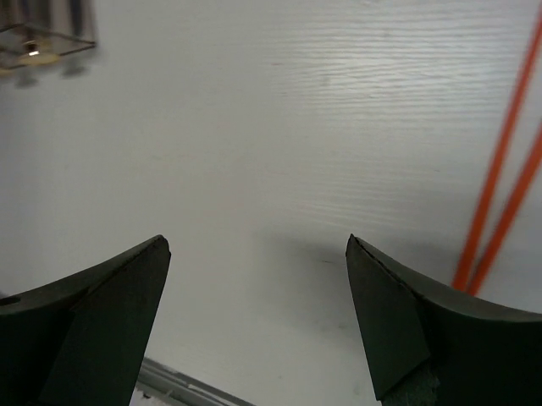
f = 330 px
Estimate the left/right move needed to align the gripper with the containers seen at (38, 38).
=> 19.7 centimetres to the left
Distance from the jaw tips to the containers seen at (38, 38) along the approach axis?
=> around 21.1 centimetres
